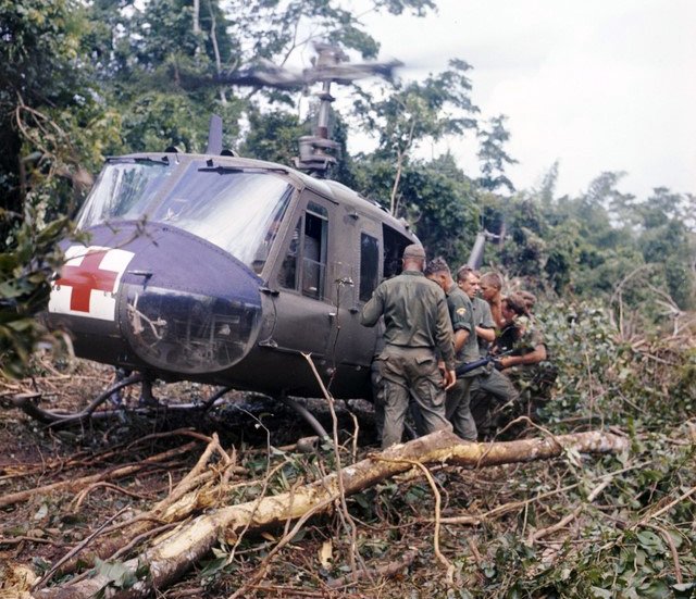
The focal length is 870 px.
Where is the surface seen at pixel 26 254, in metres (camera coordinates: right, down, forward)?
(-0.92, -0.13, 2.49)

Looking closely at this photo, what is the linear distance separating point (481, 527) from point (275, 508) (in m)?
1.57

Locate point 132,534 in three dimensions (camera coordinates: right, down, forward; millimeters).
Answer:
(-1104, 1201, 4445)

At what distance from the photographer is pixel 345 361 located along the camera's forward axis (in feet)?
23.5

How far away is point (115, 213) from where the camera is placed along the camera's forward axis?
22.0ft

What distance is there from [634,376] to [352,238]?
9.91 feet

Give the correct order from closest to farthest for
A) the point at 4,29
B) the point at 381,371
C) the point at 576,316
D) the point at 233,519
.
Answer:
1. the point at 233,519
2. the point at 381,371
3. the point at 576,316
4. the point at 4,29

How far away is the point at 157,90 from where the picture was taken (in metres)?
19.4

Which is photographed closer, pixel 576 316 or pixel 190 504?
pixel 190 504

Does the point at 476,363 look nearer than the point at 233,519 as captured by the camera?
No

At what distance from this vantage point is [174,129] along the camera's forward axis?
58.3 ft

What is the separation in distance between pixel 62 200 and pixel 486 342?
6.24 m

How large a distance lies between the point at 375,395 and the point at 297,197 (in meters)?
1.92

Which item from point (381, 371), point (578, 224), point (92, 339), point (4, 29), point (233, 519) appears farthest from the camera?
point (578, 224)

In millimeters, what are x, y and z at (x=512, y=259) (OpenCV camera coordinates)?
(3846, -939, 20297)

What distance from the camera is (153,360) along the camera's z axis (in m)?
5.78

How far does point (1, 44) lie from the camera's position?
10.8m

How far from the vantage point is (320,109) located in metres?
8.38

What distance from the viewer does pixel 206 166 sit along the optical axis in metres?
6.69

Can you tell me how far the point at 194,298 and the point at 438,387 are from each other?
7.19ft

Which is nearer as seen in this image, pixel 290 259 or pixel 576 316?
pixel 290 259

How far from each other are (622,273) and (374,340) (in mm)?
15380

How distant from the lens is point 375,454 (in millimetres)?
5277
